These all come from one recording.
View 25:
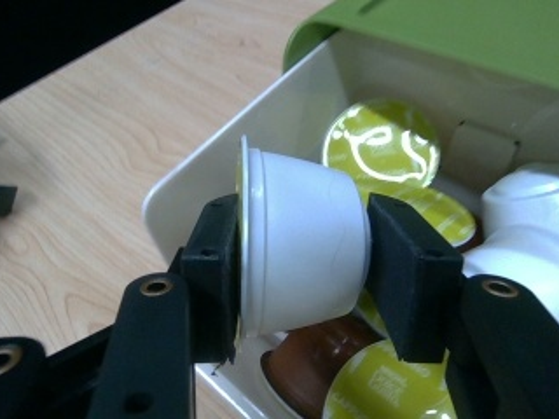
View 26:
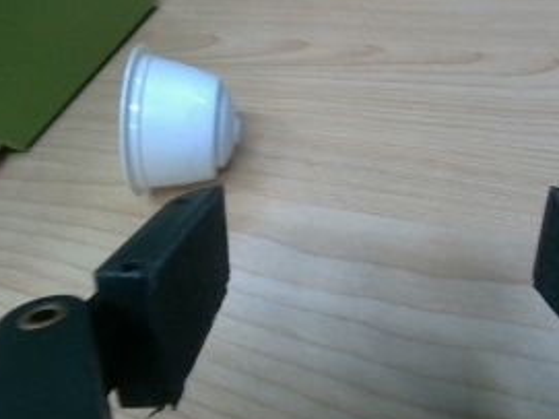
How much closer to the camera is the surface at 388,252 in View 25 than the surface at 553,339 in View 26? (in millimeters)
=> 32
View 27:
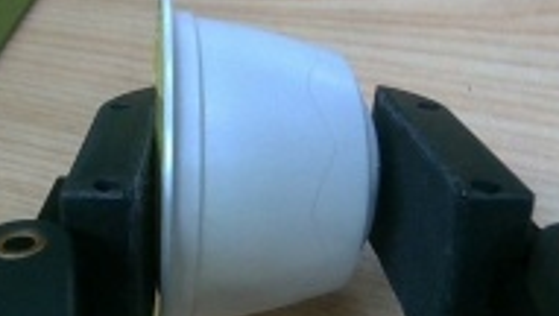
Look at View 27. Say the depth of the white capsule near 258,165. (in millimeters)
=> 78
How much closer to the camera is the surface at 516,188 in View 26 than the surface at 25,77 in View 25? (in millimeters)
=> 349
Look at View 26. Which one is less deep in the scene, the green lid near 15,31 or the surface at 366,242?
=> surface at 366,242
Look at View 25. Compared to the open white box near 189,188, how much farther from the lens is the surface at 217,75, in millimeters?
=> 228
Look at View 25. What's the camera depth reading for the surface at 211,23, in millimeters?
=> 428
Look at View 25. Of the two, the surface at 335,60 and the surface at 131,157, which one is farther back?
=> surface at 131,157
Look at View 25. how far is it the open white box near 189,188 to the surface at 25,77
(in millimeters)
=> 508
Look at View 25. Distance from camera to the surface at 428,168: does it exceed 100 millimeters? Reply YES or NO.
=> YES
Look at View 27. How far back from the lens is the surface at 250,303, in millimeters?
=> 85
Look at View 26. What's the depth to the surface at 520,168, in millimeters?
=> 150
